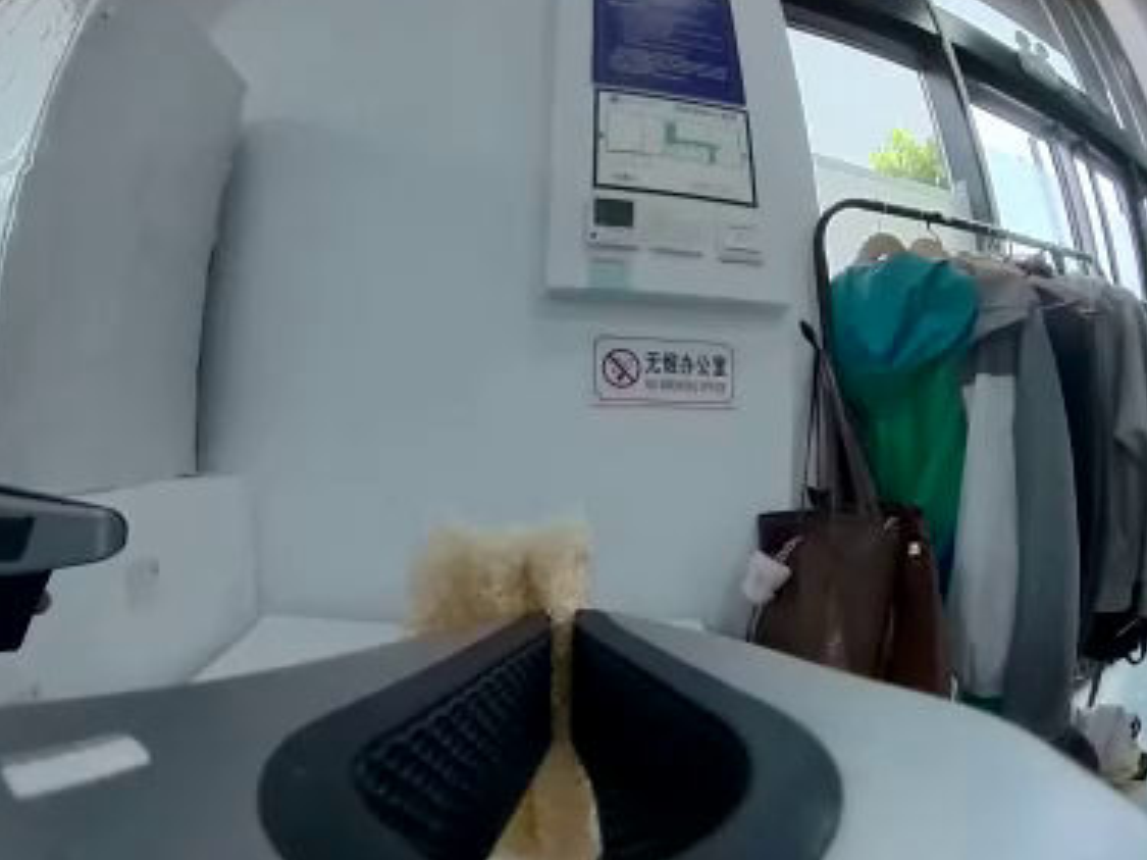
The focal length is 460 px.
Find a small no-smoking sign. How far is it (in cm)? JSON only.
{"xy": [662, 374], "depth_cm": 76.8}
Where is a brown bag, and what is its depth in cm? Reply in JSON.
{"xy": [851, 598], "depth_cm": 47.9}
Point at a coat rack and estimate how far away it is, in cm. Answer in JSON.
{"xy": [955, 439], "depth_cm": 62.4}
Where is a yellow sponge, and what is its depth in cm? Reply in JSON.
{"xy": [500, 576], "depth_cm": 12.2}
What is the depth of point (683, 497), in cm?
75.4
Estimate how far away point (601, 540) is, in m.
0.735
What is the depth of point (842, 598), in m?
0.498
